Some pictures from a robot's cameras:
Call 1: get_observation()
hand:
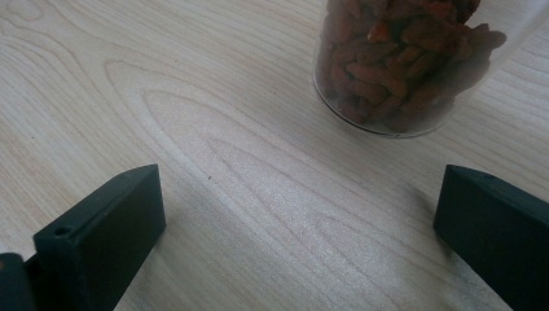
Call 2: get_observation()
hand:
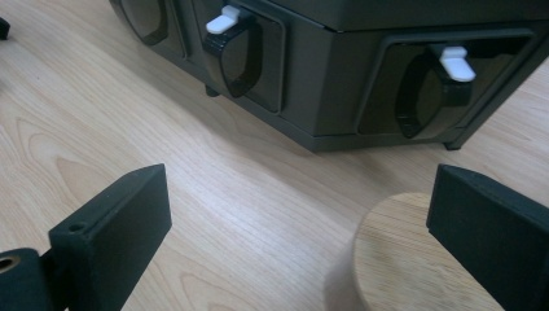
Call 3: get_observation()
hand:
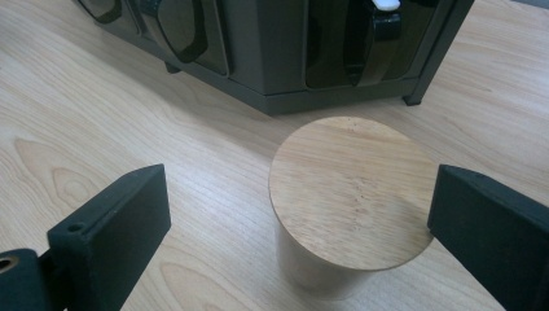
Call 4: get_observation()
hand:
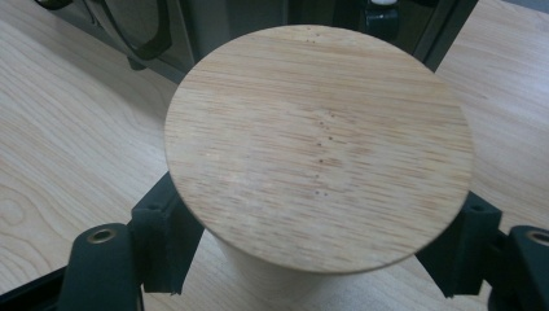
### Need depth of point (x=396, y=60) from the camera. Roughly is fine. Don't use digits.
Seven centimetres

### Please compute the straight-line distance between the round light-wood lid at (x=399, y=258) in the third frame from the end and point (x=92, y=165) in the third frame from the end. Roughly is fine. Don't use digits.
Twenty-two centimetres

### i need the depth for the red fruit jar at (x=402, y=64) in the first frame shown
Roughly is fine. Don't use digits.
Eight centimetres

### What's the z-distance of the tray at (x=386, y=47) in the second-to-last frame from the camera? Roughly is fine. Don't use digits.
Fifteen centimetres

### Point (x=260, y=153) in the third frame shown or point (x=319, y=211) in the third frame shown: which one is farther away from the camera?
Point (x=260, y=153) in the third frame shown

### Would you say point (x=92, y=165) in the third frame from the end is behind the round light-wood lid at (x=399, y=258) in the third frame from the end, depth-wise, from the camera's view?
Yes

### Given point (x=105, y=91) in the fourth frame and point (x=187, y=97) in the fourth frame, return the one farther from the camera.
Point (x=105, y=91) in the fourth frame

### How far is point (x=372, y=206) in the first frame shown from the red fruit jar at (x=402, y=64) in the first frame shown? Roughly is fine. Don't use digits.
Four centimetres

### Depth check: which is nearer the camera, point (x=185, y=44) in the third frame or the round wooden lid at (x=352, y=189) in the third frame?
The round wooden lid at (x=352, y=189) in the third frame

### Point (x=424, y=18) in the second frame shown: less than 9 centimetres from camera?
No

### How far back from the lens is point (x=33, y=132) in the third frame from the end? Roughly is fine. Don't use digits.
Twenty-four centimetres

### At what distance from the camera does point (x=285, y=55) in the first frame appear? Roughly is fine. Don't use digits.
Twelve centimetres

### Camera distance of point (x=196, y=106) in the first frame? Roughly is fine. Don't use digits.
Eleven centimetres

